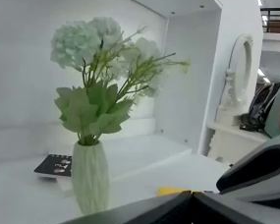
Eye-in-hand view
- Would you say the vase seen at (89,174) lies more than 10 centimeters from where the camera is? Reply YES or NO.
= YES.
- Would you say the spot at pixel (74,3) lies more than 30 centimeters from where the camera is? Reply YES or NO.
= YES.
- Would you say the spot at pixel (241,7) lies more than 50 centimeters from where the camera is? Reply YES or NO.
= YES.
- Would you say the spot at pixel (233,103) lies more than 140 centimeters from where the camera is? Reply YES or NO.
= NO.
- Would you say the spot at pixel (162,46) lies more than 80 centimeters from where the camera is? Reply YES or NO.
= NO.
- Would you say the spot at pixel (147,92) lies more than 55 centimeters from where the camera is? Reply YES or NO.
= NO.
